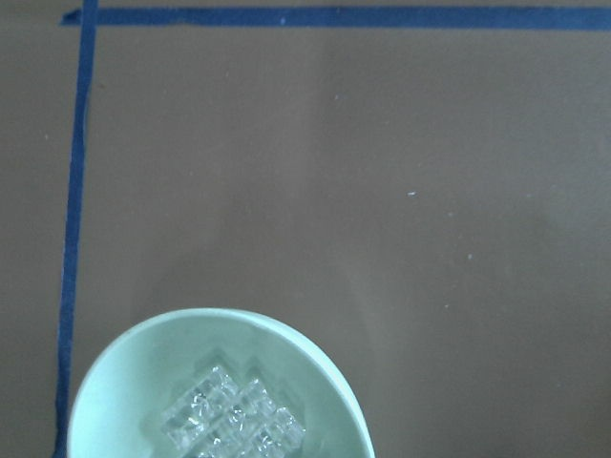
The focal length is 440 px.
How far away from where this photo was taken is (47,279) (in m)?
0.260

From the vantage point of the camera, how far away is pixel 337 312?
0.222 m

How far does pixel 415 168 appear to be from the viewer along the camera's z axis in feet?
0.693

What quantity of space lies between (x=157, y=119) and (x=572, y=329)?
23.1 centimetres

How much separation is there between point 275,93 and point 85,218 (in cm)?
13.1

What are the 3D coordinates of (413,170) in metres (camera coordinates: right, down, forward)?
(0.051, -0.027, 0.212)

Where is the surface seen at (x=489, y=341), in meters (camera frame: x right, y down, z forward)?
(0.085, 0.053, 0.207)

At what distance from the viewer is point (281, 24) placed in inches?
8.78

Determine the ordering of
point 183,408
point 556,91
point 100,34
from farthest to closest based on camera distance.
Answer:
point 100,34 > point 183,408 > point 556,91

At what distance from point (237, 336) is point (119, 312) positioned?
3.05 inches

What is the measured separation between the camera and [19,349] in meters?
0.266

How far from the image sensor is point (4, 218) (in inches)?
10.46

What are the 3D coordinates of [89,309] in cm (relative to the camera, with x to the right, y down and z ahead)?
(-12.5, 4.7, 25.4)

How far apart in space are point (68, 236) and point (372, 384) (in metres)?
0.189

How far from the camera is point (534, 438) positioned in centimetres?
20.4

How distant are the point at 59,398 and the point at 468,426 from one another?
0.751 feet

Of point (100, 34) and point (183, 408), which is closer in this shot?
point (183, 408)

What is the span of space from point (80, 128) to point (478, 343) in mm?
242

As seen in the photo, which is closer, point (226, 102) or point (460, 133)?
point (460, 133)

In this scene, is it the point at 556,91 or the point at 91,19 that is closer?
the point at 556,91

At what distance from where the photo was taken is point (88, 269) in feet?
0.832

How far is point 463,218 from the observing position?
8.17 inches

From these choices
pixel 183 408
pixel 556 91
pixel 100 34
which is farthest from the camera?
pixel 100 34
